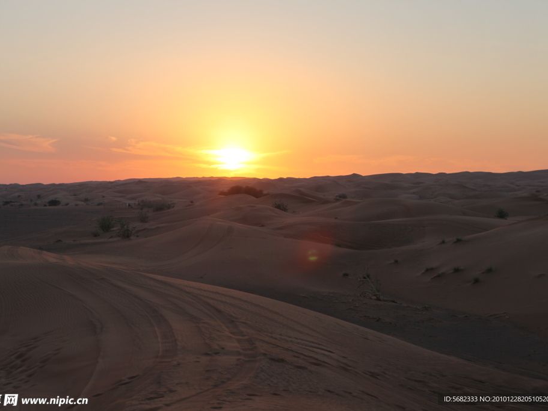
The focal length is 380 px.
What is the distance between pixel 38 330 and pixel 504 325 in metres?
9.90

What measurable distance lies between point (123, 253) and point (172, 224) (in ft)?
31.2

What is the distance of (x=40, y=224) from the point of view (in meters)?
34.3

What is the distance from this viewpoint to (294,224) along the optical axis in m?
24.8

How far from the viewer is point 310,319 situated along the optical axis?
319 inches

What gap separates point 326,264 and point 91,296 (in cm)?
1030

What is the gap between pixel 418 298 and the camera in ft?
39.3

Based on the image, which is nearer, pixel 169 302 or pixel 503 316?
pixel 169 302

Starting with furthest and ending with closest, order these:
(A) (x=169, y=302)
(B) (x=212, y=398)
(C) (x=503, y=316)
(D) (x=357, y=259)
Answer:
(D) (x=357, y=259)
(C) (x=503, y=316)
(A) (x=169, y=302)
(B) (x=212, y=398)

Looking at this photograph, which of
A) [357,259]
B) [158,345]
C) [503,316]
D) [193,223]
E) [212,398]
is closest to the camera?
[212,398]

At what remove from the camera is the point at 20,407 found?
12.5ft

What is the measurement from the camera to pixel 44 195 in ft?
247

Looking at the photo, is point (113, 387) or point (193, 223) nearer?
point (113, 387)

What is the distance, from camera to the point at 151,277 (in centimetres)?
1005

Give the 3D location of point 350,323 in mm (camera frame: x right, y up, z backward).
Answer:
(1828, -2806, -8970)

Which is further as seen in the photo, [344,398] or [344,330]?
[344,330]

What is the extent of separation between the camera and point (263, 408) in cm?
365

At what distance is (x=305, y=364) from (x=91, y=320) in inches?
143

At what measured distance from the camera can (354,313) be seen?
10.4 meters

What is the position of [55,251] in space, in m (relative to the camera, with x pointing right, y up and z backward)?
(-12.15, -2.54, -20.71)

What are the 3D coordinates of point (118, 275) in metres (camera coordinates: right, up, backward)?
(-3.98, -1.79, -9.59)

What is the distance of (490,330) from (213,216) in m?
24.8

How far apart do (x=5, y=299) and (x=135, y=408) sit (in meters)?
5.66
